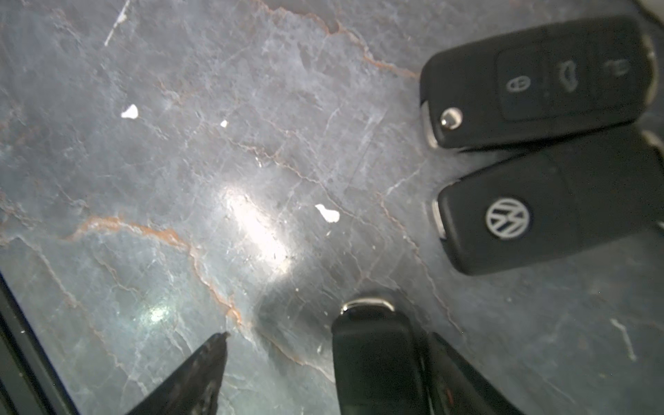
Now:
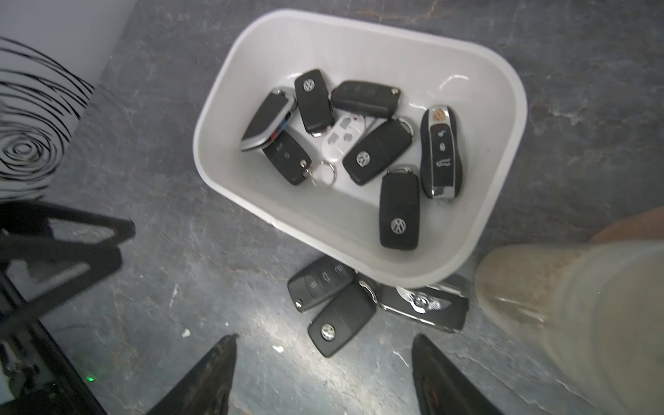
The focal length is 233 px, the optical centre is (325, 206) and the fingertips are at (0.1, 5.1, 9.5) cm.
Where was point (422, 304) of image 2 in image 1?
out of view
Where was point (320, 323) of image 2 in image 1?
[490, 192]
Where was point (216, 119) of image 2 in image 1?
out of view
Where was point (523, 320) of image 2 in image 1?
out of view
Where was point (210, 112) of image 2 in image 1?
out of view
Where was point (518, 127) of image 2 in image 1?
out of view
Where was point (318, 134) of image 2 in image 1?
out of view
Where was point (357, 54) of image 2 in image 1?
out of view
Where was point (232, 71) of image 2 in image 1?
out of view
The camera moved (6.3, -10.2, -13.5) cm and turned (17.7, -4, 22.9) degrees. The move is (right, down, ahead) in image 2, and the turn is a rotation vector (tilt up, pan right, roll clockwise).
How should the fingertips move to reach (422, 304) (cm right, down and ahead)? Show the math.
Match in image 1: out of view, so can't triangulate
Depth ≈ 18.8 cm
Right of the camera ≈ 7.9 cm
Down from the camera ≈ 7.4 cm
Offset = (right, down, depth) − fingertips = (7.9, 7.4, 18.8) − (0.1, 5.1, 9.5) = (7.8, 2.3, 9.3) cm
Would the fingertips close on that exact spot? no
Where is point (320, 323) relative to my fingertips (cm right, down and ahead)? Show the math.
Match in image 1: (490, 192)
Lens distortion: small
Corrected for the turn = (490, 192) rotated by (-17.7, 4, -22.9) degrees = (508, 194)
Parallax in x = 508 − 320 = 188 px
Pixels from centre = 508 − 325 = 183 px
Depth = (focal length × move right − pixels from centre × move ahead) / parallax = (233 × 6.3 − 183 × (-13.5)) / 188 = (1467.9 − (-2470.5)) / 188 = 3938.4 / 188 = 20.9 cm
Right of the camera ≈ -0.4 cm
Down from the camera ≈ 9.9 cm
Offset = (right, down, depth) − fingertips = (-0.4, 9.9, 20.9) − (0.1, 5.1, 9.5) = (-0.5, 4.8, 11.4) cm
Would the fingertips close on that exact spot? no
